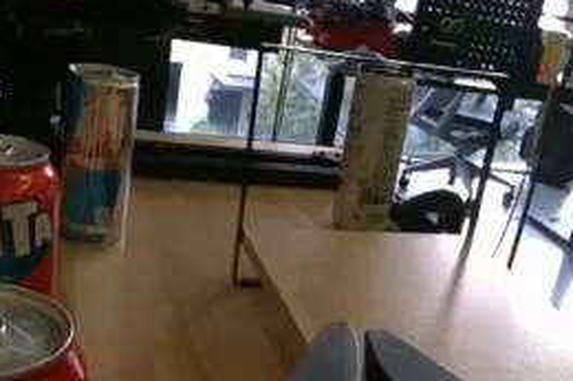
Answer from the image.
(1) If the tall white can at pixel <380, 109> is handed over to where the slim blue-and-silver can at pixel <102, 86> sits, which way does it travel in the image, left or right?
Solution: Left.
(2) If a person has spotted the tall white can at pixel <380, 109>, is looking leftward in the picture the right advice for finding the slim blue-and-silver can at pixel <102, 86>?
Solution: Yes.
